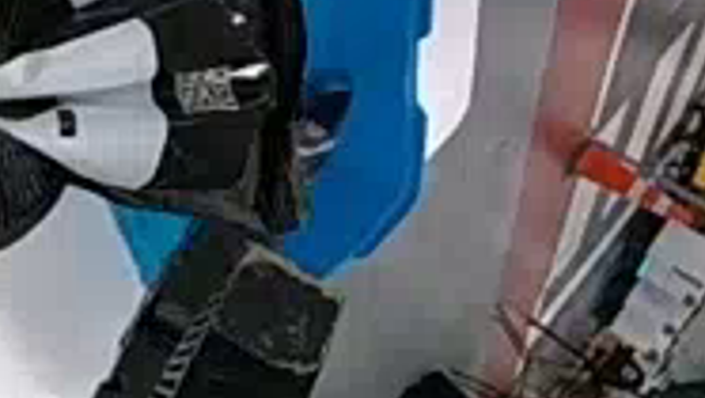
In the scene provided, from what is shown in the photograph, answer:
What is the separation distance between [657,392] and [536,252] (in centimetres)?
276.8

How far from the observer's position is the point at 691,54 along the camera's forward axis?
19.824 ft

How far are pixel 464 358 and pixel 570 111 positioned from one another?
2.150m

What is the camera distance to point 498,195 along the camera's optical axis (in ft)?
13.594

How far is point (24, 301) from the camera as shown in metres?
0.478

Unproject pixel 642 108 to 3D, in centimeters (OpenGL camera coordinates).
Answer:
(201.6, 64.4, -572.8)

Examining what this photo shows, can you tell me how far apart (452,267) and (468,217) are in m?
0.386

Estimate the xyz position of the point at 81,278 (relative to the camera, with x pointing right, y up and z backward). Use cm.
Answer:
(-16.6, -4.8, -50.8)

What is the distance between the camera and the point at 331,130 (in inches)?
22.85

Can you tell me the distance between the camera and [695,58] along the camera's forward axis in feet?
20.429

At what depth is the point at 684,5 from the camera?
497.5cm

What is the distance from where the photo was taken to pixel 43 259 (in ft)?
1.545

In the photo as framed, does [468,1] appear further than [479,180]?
No

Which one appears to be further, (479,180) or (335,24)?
(479,180)

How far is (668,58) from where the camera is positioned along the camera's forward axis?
18.067 feet

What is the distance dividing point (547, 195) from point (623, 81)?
816 millimetres

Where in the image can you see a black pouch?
(225,39)
